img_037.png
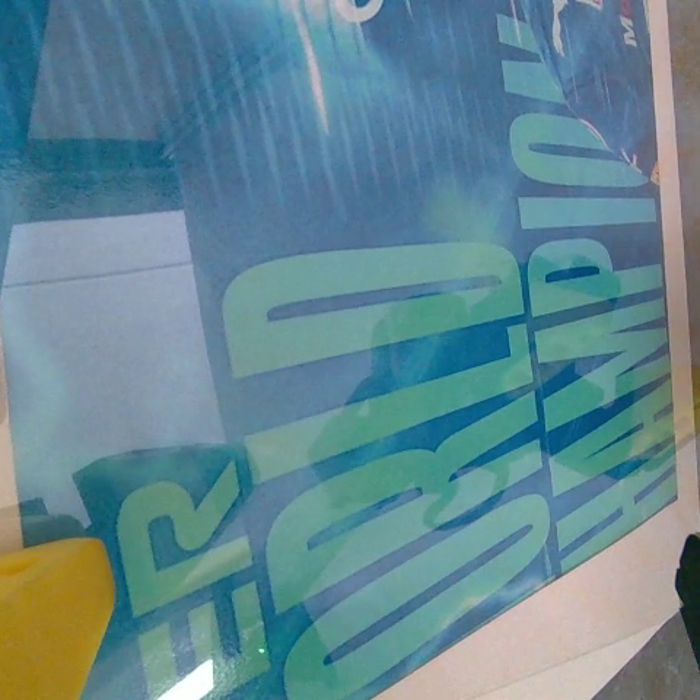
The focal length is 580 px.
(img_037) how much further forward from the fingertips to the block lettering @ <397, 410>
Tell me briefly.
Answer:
The block lettering @ <397, 410>: 6 centimetres.
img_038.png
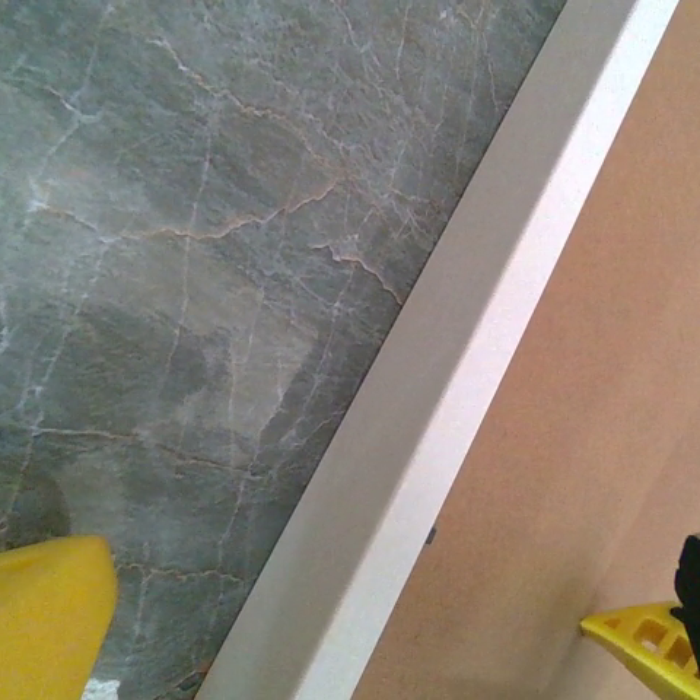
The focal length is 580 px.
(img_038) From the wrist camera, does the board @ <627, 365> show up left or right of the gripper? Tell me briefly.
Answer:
The board @ <627, 365>? right.
